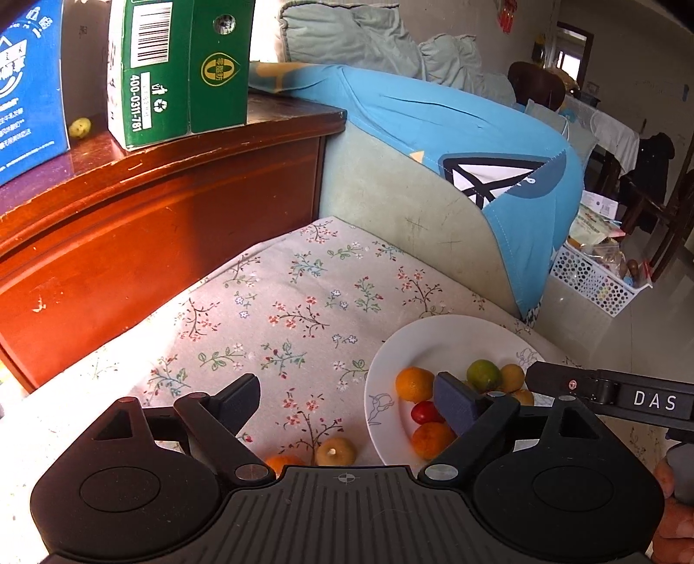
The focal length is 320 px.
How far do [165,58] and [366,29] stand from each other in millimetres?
691

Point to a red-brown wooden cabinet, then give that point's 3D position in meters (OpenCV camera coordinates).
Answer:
(152, 208), at (-0.181, -0.084, 0.252)

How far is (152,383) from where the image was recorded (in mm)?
244

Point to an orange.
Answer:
(284, 462)

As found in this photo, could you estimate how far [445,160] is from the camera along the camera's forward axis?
319 mm

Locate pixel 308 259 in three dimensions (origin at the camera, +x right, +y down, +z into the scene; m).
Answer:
(-0.048, -0.049, 0.388)

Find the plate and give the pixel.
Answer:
(433,339)

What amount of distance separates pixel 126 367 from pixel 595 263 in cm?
129.0

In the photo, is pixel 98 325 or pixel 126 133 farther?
pixel 98 325

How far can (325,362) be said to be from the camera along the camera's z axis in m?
0.291

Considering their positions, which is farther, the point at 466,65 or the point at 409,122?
the point at 466,65

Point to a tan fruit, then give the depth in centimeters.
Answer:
(335, 451), 21.0 centimeters

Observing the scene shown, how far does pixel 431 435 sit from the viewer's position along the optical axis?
0.216 meters

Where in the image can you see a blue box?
(26, 87)

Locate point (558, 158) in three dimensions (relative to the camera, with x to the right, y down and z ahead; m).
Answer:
(0.206, -0.139, 0.246)

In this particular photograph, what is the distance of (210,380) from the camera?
26.0cm

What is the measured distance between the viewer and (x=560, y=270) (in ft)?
3.429

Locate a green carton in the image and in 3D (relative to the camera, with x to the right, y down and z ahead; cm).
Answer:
[178, 65], at (-13.1, -18.1, 17.5)

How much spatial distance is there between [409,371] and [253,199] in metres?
0.254

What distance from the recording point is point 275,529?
44 millimetres

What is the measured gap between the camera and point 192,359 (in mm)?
271

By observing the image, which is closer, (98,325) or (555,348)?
(98,325)

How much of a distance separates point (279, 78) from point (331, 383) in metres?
0.441
